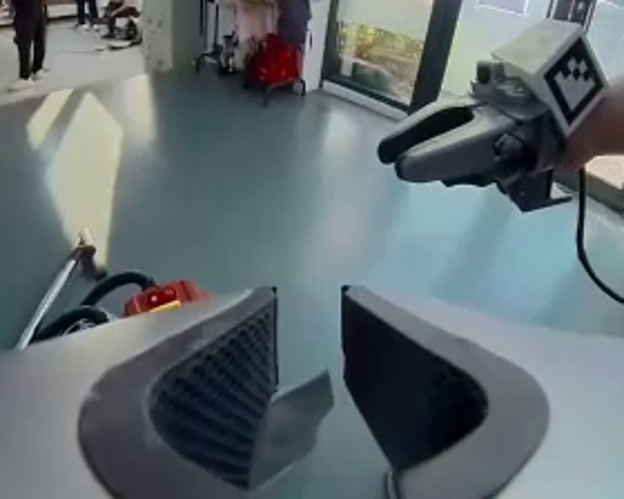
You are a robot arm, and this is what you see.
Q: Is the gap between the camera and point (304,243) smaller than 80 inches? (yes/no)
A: Yes.
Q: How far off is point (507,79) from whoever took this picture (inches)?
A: 9.2 inches.
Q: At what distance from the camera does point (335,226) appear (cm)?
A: Point (335,226) sits about 152.6 centimetres away.
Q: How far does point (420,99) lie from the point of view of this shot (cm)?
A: The depth is 219.2 centimetres.
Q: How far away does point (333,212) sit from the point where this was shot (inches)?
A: Roughly 62.3 inches.
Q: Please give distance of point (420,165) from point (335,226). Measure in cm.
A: That's roughly 128.1 centimetres.
